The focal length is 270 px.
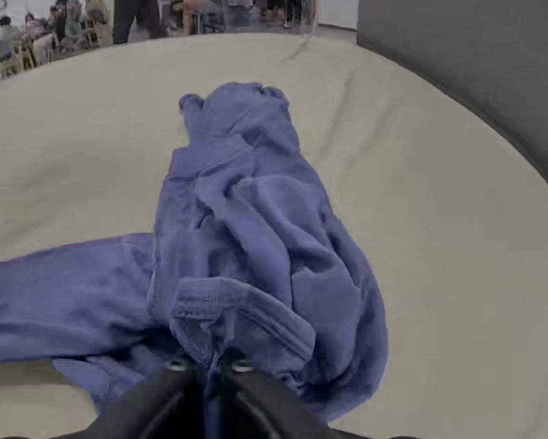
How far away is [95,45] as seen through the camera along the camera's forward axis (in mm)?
3577

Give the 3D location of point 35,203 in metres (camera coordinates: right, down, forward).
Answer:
(-0.262, -0.022, 0.219)

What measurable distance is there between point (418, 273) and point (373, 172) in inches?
5.52

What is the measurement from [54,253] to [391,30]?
1.25m

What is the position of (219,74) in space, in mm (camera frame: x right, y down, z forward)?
(-104, -321, 536)

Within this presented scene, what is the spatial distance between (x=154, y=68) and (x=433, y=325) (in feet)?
2.45

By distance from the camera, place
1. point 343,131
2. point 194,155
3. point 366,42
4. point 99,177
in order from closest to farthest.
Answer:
point 194,155 → point 99,177 → point 343,131 → point 366,42

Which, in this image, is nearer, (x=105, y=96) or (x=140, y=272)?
(x=140, y=272)

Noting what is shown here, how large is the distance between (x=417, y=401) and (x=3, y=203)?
461 millimetres

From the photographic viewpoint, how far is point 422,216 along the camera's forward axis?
276 mm

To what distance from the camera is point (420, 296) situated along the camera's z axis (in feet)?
0.68

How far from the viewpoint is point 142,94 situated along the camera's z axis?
1.449ft

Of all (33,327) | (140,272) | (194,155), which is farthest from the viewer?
(194,155)

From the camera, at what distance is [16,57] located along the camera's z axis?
2.45 m

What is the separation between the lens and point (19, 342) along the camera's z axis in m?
0.12

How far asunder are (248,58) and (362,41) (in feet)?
2.52

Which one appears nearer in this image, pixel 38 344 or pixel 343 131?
pixel 38 344

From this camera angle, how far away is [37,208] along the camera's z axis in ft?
0.70

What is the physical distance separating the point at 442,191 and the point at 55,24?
16.459 feet

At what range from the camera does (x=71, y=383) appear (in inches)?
4.34

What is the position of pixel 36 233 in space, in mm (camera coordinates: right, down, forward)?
(-229, 11, 193)

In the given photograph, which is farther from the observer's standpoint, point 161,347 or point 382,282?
point 382,282

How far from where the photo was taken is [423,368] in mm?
164
